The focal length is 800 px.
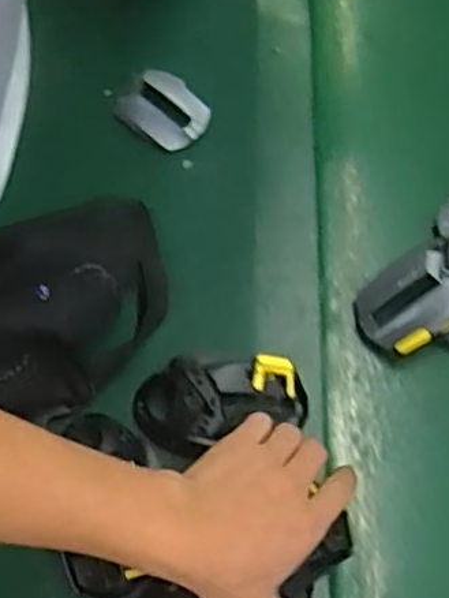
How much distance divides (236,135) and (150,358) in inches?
7.92

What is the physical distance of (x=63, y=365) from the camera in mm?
558

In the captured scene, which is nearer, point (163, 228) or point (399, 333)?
point (399, 333)

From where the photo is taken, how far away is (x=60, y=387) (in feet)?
1.85

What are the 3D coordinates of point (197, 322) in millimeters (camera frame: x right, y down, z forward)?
(-21, 17, 612)

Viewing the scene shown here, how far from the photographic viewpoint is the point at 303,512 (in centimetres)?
47.3

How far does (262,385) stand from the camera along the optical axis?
1.841 feet

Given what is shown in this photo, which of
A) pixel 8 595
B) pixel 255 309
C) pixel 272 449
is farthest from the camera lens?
pixel 255 309

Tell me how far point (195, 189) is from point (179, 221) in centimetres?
3.2

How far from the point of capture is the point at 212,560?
16.72 inches

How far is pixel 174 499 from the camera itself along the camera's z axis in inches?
16.58

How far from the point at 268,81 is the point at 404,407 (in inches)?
11.70

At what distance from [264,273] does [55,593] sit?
0.885ft

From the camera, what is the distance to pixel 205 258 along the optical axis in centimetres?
63.2

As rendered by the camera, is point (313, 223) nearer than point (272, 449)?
No

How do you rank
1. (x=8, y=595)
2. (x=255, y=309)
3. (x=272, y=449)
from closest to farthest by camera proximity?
1. (x=272, y=449)
2. (x=8, y=595)
3. (x=255, y=309)

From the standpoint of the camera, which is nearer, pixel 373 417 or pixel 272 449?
pixel 272 449

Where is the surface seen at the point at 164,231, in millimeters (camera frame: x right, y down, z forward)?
(-49, -55, 642)

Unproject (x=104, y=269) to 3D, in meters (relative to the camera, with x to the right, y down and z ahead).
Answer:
(-0.089, -0.022, 0.588)

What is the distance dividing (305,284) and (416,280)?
0.278ft

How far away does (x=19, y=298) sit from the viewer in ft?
1.82

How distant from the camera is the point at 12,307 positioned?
1.787 ft

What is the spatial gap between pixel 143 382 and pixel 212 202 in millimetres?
160
